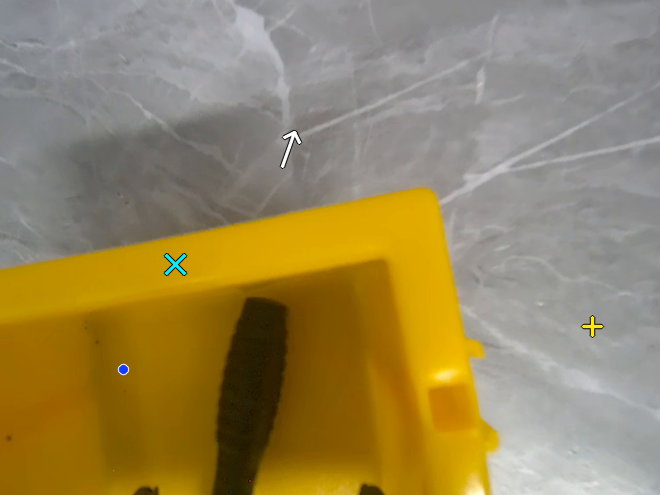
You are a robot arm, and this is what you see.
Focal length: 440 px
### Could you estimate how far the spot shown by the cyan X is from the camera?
75 millimetres

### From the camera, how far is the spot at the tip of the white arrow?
156 millimetres

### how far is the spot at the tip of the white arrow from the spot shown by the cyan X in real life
92 millimetres

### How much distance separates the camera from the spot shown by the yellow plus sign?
151 millimetres

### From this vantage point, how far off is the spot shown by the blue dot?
145 millimetres

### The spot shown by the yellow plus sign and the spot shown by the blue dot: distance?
155 millimetres

